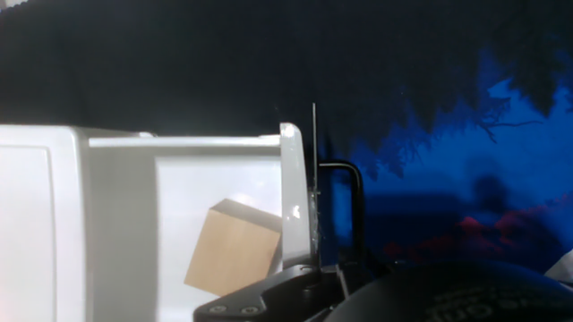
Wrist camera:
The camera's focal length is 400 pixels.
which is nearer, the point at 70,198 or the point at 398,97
The point at 70,198
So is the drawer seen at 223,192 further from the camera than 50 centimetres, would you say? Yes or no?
No
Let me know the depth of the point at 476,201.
Approximately 39.1 centimetres
